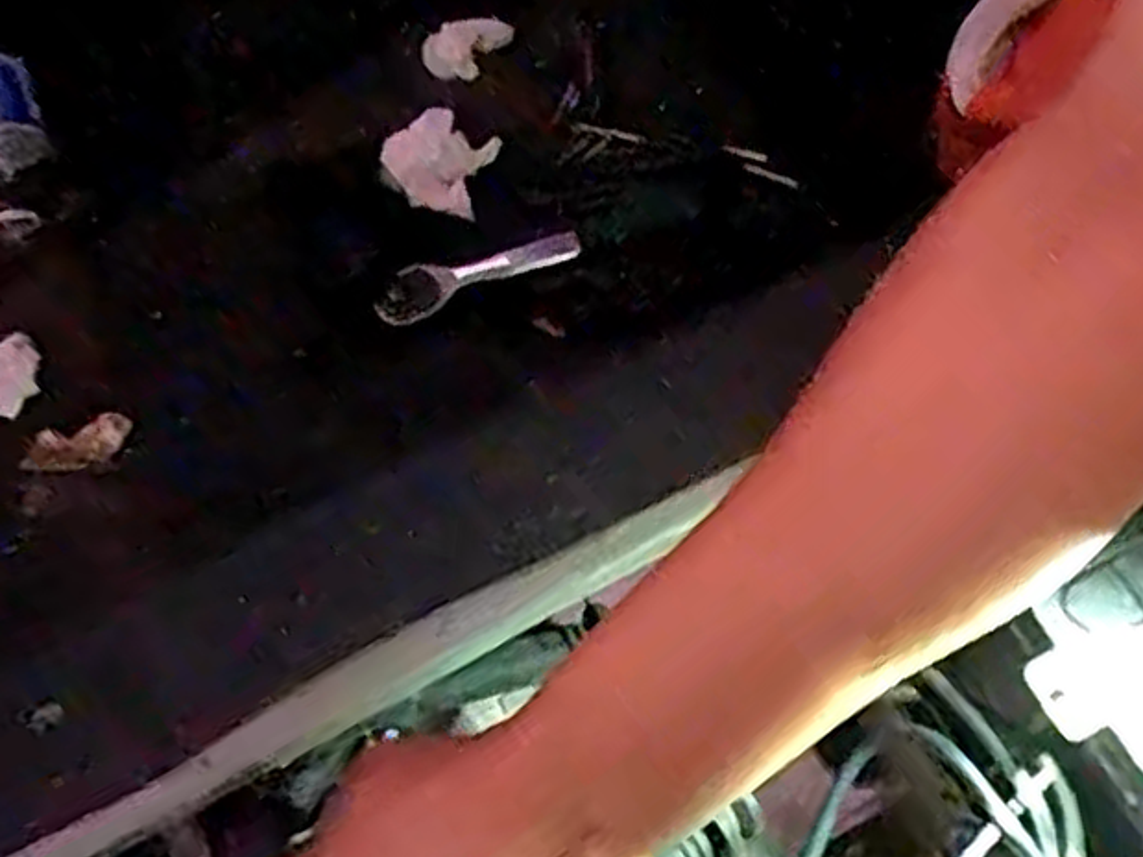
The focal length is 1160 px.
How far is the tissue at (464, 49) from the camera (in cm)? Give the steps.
Endpoints: (422, 42), (511, 42)
Physical size ≈ 6.0 cm
Size in the image = 511 - 422 = 89 px
Depth = focal length * physical size / size in the image = 1160 * 6.0 / 89 = 78.2 cm
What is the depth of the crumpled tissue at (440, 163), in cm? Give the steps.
Endpoints: (385, 139), (477, 174)
Physical size ≈ 6.0 cm
Size in the image = sqrt((477 - 385)^2 + (174 - 139)^2) = 98 px
Depth = focal length * physical size / size in the image = 1160 * 6.0 / 98 = 71.0 cm
